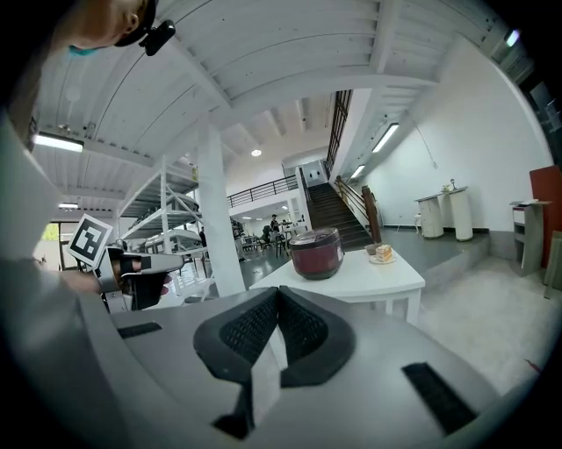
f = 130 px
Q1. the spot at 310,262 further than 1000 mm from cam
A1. No

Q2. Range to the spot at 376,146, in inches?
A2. 99.8 in

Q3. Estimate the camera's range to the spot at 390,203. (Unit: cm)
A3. 345.8 cm

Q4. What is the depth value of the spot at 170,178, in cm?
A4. 120.1 cm

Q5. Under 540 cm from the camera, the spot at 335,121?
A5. Yes

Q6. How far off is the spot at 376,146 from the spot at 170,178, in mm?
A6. 4011 mm

